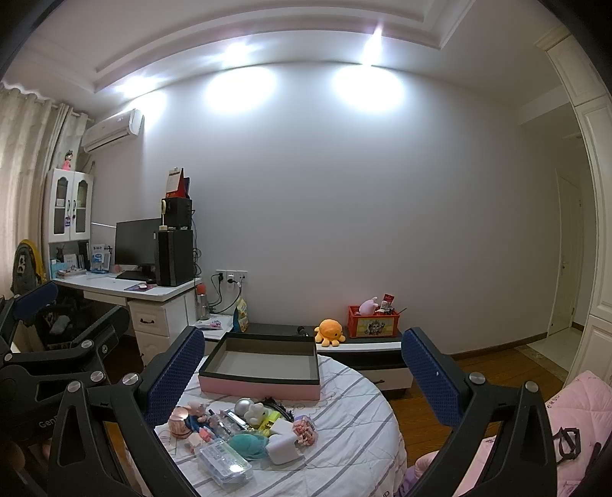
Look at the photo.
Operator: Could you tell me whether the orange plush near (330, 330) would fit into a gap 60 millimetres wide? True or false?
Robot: false
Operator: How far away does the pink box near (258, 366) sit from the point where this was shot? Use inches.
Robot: around 24 inches
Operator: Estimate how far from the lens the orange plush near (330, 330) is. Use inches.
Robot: around 55 inches
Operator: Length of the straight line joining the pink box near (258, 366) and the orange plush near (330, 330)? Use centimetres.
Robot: around 86 centimetres
